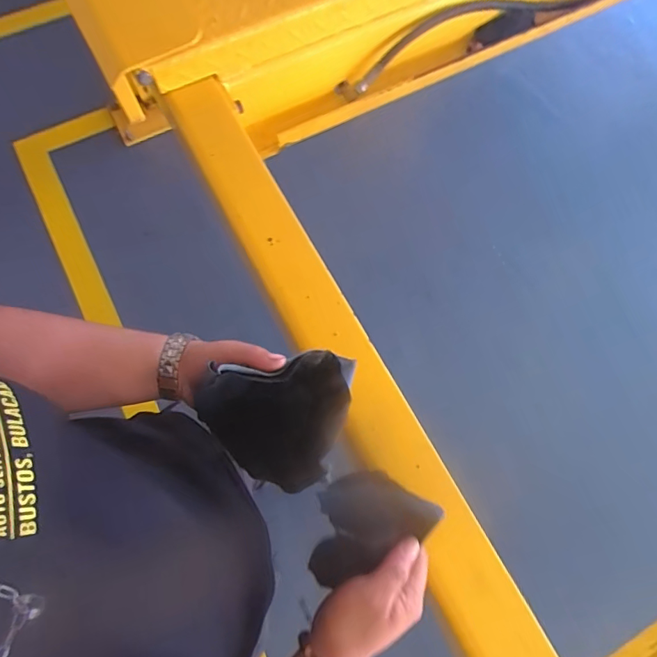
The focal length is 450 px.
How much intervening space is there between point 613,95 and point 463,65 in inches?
56.91

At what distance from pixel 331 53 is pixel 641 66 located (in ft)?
5.789

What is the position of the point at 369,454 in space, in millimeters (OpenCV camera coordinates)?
(46, 143, 506)

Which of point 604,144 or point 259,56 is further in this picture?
point 604,144

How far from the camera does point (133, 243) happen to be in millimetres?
2050

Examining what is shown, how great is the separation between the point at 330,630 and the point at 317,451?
0.145 meters

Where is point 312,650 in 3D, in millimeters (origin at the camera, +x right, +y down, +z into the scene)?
(-13, 268, 372)

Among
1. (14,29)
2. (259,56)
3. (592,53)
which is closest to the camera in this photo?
(259,56)

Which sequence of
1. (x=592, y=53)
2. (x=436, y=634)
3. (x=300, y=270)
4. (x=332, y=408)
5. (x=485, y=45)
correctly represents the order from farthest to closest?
(x=592, y=53) → (x=436, y=634) → (x=485, y=45) → (x=300, y=270) → (x=332, y=408)

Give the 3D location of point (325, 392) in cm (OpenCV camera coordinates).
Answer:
(-0.3, 5.9, 41.2)

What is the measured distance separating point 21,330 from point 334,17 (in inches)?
23.64

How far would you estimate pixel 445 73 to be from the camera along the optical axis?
79.5 cm

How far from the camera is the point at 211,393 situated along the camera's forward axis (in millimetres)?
445

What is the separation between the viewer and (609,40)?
1.722 m

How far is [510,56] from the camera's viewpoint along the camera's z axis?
1.637 meters

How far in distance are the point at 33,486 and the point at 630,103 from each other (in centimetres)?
234.3

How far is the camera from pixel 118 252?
2098 mm

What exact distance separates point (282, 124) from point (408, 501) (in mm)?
673

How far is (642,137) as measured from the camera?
1836 millimetres

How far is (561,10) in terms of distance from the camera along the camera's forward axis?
32.47 inches

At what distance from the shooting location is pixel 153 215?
6.418 feet

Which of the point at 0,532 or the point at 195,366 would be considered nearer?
the point at 0,532
